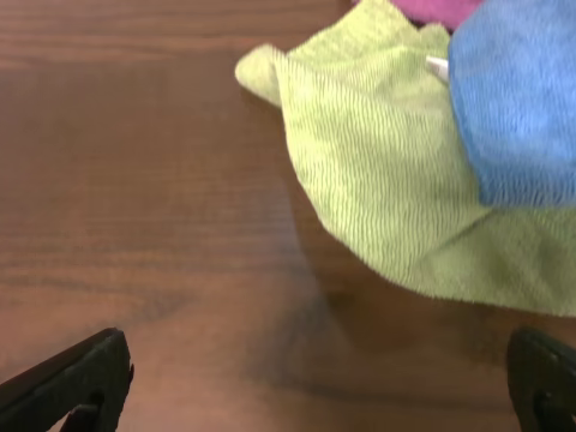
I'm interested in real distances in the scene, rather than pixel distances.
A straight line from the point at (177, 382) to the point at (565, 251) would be 17.9cm long.
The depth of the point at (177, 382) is 17.7cm.
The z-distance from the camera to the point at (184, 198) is 22.4cm.
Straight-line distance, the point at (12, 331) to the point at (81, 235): 5.5cm.
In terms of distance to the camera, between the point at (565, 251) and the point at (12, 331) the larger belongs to the point at (12, 331).
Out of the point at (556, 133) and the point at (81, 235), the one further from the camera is the point at (81, 235).
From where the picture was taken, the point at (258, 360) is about 17.7cm away.
